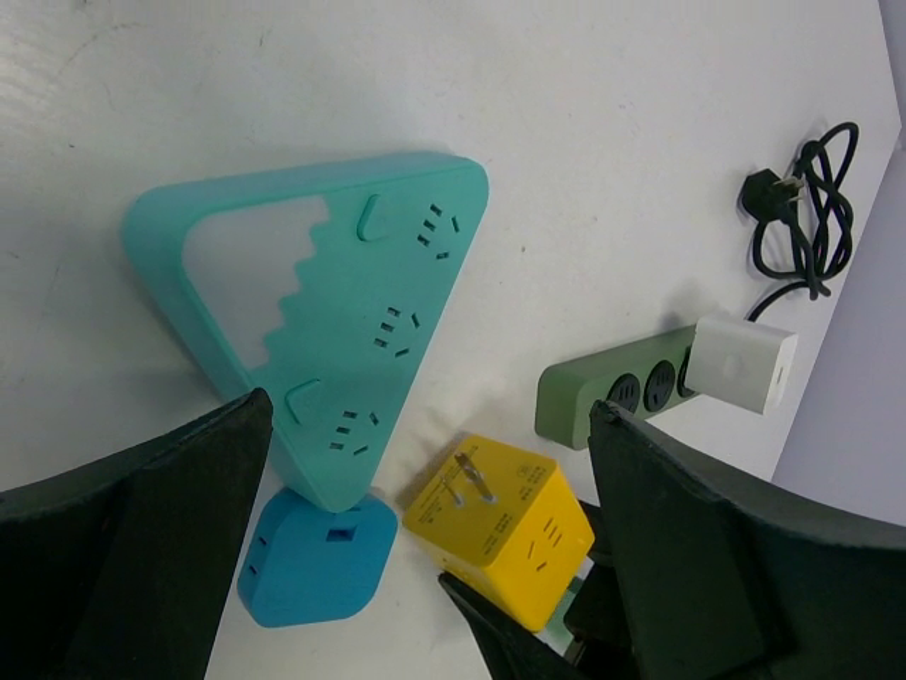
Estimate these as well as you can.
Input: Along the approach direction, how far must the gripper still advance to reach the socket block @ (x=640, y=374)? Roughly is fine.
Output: Close to 13 cm.
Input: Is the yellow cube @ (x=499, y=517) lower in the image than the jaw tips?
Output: Yes.
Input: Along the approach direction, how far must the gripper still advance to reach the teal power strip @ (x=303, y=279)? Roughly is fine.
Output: Close to 4 cm.
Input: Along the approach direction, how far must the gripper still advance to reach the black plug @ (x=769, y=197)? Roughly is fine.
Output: Close to 29 cm.
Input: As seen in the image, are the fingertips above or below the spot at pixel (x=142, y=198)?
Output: The fingertips appear below the spot at pixel (x=142, y=198) in the image.
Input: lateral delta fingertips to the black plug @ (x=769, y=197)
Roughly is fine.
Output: 26 cm right to line up with the black plug @ (x=769, y=197).
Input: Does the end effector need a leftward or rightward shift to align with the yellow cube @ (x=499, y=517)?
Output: Looks like right.
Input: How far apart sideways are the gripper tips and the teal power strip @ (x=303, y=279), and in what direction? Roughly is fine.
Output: 4 cm left.
